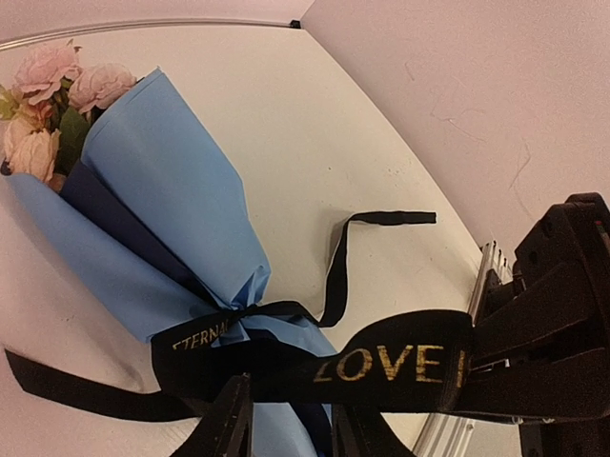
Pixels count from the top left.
- Please tell me the depth of the pale pink roses at (67, 81) as seen from the camera. Round it.
- roughly 0.21 m
- Find the distance between the narrow black fabric ribbon at (391, 362) and the camera. Round it.
- roughly 0.07 m
- Need depth of the spot at (340, 84) from the camera. Round it.
- roughly 0.66 m
- If I'm looking through this camera, how far away is the spot at (544, 103)? Round it.
- roughly 0.50 m
